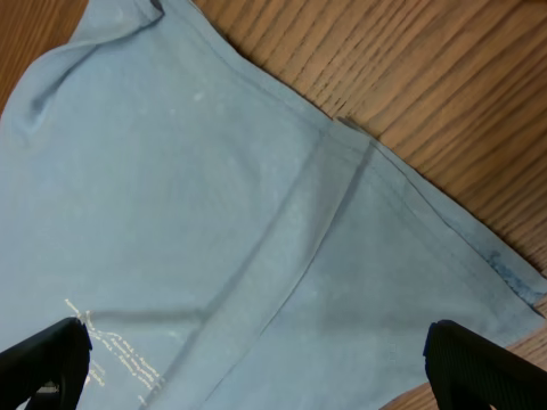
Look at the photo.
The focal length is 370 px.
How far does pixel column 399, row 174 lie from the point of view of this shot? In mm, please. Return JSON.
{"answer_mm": 202}
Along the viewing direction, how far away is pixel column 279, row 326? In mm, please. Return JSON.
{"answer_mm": 248}
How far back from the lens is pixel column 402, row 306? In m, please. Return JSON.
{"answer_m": 0.216}
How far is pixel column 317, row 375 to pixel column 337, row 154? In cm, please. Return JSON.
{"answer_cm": 14.6}
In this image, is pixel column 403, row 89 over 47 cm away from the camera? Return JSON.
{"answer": false}
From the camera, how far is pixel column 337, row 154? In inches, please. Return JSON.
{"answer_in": 8.3}
